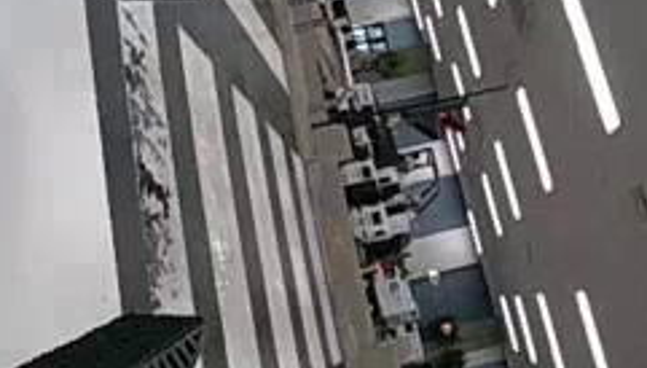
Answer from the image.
the spot at (116, 170) distance to camera = 2.42 meters.
the spot at (444, 229) observed depth = 12.82 meters.
farther from lens, the spot at (63, 103) or the spot at (471, 272) = The spot at (471, 272).
distance camera to the spot at (234, 175) = 4.02 meters.
the spot at (433, 208) depth = 12.89 meters.
the spot at (288, 363) depth estimate = 4.22 meters.
the spot at (63, 103) distance from the spot at (444, 229) = 12.57 meters.
